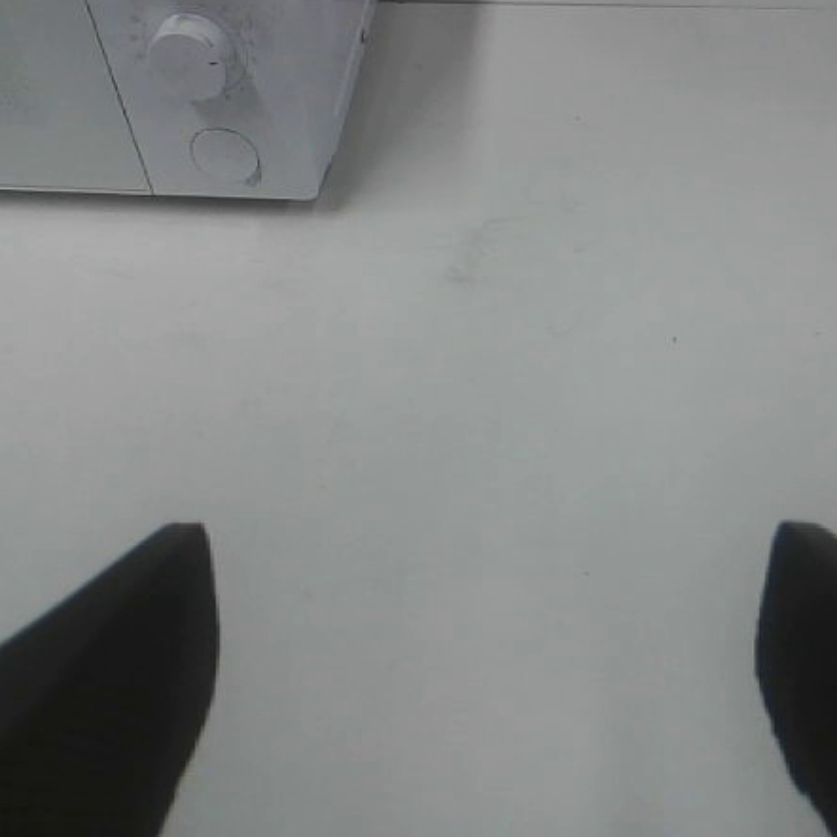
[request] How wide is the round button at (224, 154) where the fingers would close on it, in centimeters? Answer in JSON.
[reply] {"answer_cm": 3.5}
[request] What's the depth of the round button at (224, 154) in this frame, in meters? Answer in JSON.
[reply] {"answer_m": 0.502}
